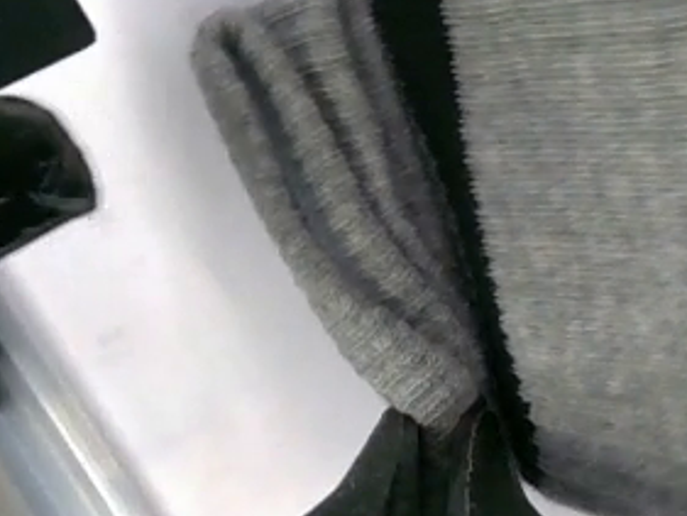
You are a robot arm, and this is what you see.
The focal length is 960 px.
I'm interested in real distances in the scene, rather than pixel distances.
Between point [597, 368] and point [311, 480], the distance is 10.9 cm.
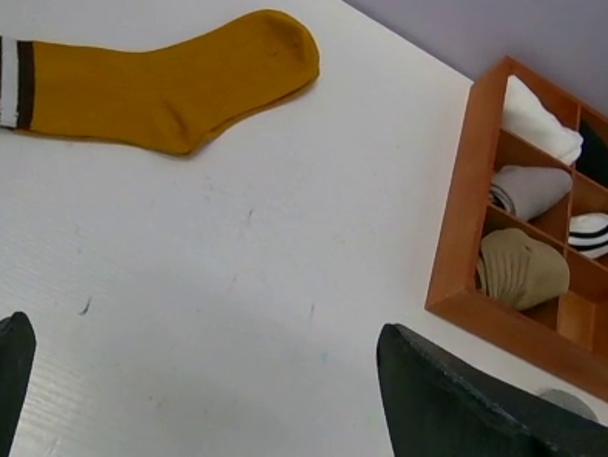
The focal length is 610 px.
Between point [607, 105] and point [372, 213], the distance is 28.5 cm.
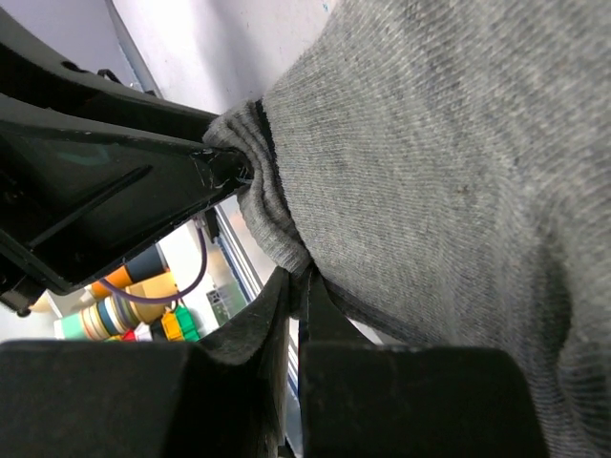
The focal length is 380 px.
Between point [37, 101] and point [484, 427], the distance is 17.2 cm.
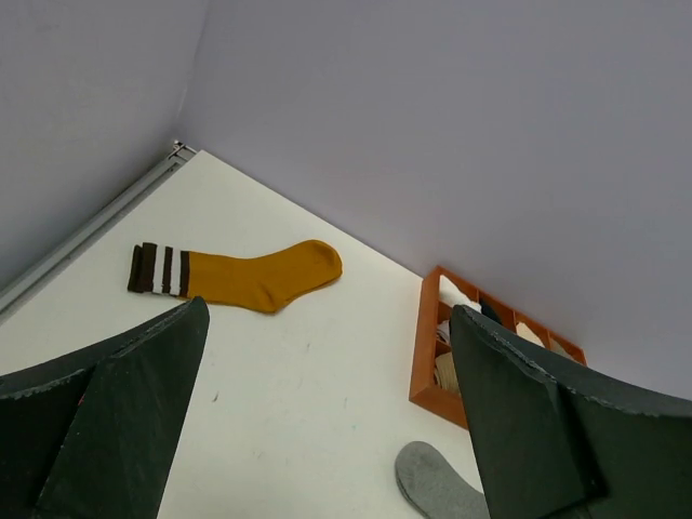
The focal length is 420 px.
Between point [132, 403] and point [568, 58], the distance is 61.4 cm.
